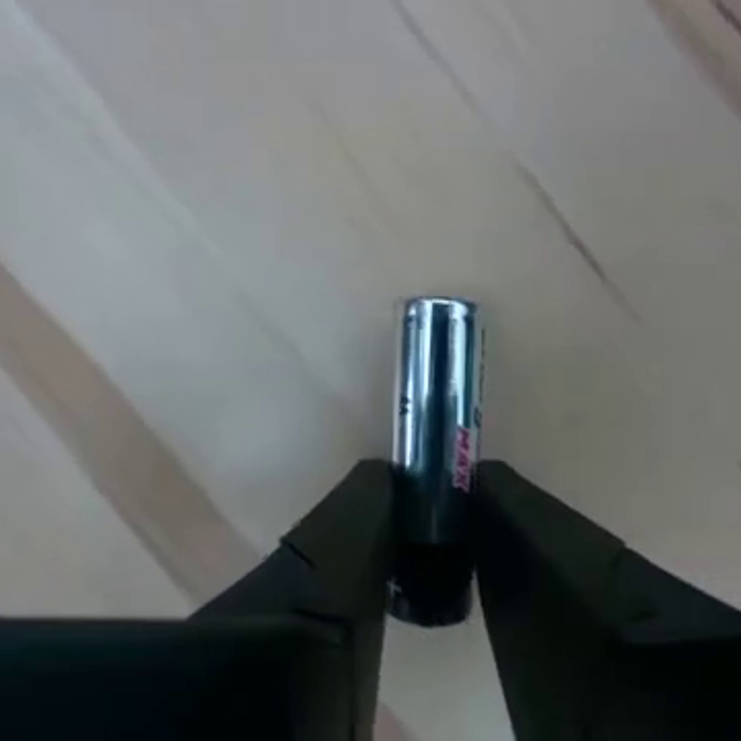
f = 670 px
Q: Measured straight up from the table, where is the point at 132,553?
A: 0.0 centimetres
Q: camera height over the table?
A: 10.3 centimetres
